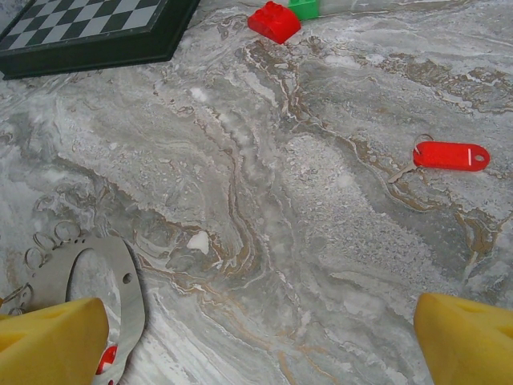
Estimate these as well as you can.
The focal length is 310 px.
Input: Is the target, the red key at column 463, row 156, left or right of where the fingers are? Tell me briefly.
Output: Right, as far as I can tell.
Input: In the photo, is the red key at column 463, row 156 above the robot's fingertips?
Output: Yes.
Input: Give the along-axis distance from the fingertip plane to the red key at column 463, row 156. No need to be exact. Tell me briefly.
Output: About 140 mm.
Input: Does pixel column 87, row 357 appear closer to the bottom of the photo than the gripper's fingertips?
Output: Yes.
